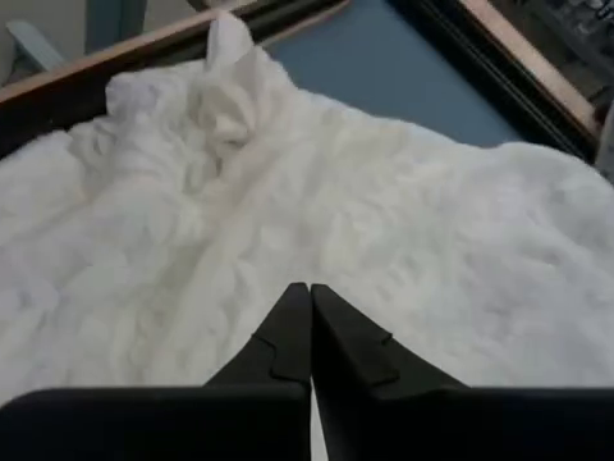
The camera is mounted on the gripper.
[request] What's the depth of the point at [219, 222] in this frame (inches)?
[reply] Around 8.5 inches
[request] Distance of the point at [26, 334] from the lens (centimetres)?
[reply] Around 15.8 centimetres
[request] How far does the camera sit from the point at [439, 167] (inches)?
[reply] Around 11.6 inches
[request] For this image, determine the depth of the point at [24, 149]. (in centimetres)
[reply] Around 18.8 centimetres
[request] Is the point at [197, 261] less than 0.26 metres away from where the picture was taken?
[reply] Yes
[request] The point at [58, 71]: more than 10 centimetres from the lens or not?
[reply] Yes
